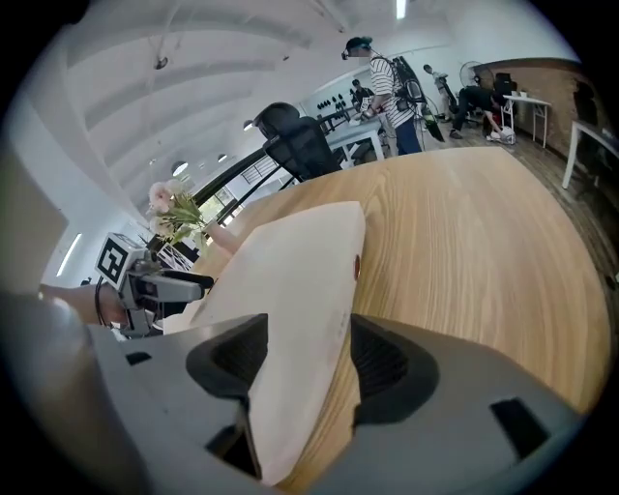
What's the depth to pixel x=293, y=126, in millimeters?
653
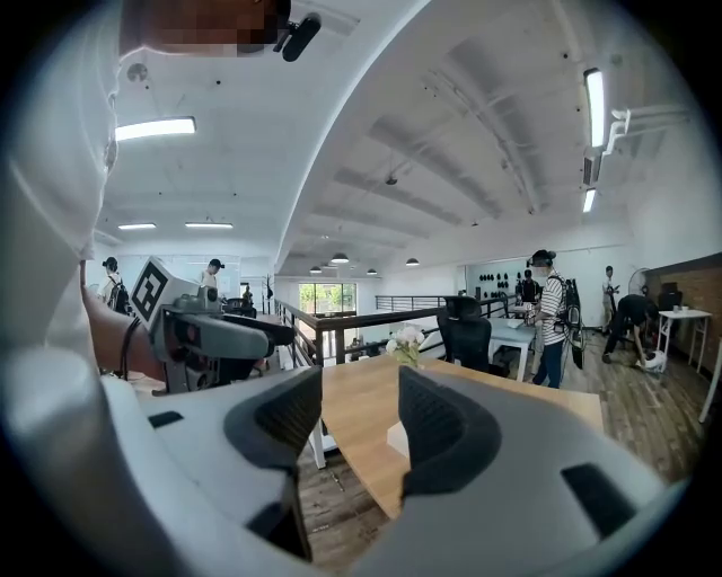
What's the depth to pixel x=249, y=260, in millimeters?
4601
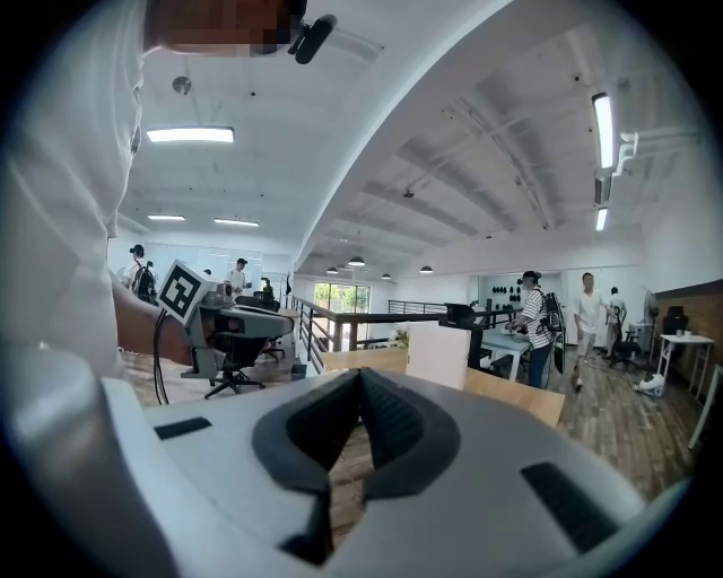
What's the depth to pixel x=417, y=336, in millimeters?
669
